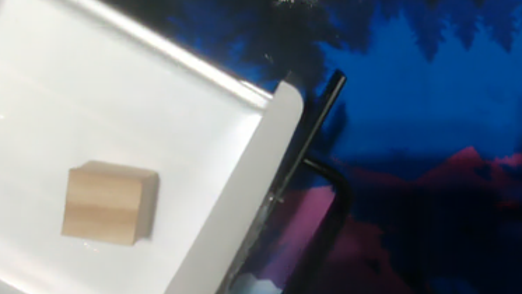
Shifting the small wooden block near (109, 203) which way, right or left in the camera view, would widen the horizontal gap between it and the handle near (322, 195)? Left
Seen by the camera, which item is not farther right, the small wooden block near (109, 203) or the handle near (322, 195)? The small wooden block
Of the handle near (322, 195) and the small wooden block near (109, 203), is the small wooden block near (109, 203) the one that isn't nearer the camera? No
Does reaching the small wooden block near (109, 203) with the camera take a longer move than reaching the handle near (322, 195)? No
